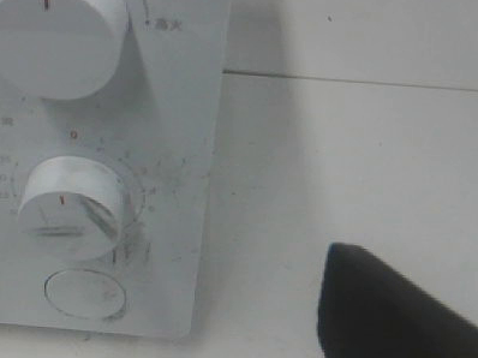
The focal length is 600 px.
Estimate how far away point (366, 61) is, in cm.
50.5
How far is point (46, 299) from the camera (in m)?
0.265
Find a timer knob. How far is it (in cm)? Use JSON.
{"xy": [75, 208], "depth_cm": 20.1}
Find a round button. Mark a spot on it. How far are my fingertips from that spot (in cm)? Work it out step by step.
Where the fingertips would meet: pixel (153, 289), depth ≈ 12.0 cm
Round button: pixel (78, 291), depth ≈ 25.9 cm
Forward = object depth − fingertip depth = 25.9 − 12.0 = 13.9 cm
Right of the fingertips ≈ -3.2 cm
Down from the fingertips ≈ 3.7 cm
Distance = √(forward² + right² + down²) = √(13.9² + (-3.2)² + 3.7²) = 14.7 cm
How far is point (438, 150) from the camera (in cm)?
42.2
